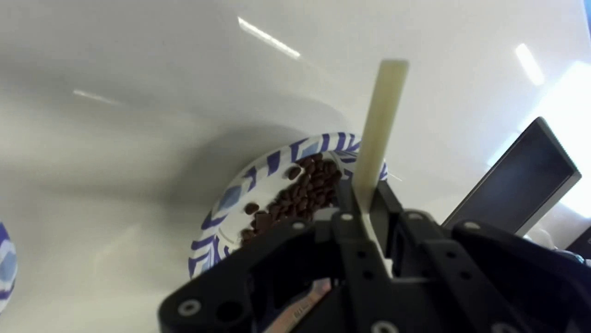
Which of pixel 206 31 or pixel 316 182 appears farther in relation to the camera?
pixel 316 182

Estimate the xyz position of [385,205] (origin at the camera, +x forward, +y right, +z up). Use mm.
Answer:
(141, 36, -15)

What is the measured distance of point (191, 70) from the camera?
0.532 feet

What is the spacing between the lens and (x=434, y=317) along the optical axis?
0.271ft

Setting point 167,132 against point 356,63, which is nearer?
point 167,132

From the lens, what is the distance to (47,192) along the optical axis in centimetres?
16.1

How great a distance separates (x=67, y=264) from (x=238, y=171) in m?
0.109

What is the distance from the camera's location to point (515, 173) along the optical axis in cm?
52.2

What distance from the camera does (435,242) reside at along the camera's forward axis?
0.103m

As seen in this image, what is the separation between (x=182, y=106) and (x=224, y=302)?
0.114 meters

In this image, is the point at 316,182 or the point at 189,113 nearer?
the point at 189,113

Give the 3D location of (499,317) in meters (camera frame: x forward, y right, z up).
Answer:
(0.072, 0.043, -0.032)

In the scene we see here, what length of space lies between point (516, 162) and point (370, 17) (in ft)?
1.342

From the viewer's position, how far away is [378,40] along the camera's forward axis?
0.211 m

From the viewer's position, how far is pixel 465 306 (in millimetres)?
76

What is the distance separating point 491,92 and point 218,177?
273mm

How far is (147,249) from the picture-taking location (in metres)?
0.216
